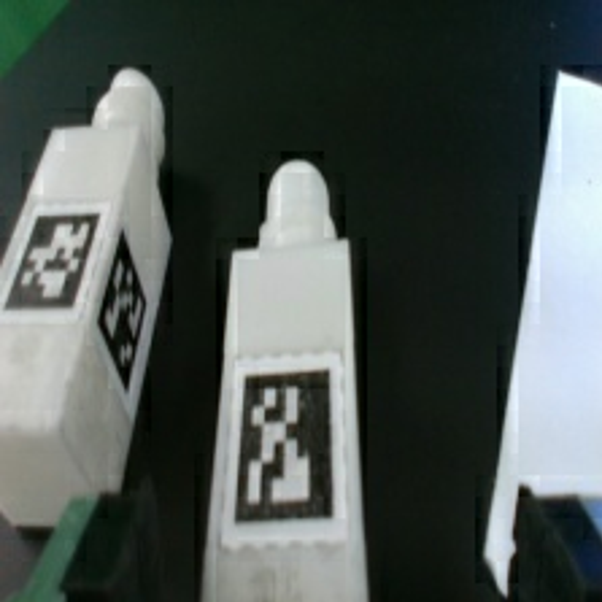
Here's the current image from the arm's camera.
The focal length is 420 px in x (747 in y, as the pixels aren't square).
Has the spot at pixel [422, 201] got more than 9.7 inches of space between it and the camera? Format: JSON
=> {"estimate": false}
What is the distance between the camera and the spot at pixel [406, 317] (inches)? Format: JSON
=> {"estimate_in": 5.3}
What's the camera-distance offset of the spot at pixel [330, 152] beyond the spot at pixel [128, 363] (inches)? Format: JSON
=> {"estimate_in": 1.7}
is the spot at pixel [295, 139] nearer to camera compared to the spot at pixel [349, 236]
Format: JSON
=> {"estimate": false}
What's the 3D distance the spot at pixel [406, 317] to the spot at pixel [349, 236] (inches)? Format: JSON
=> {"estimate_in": 1.1}
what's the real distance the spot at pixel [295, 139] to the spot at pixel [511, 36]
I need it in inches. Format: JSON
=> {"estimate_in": 3.9}
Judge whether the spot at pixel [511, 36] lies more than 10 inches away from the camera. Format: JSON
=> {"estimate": false}
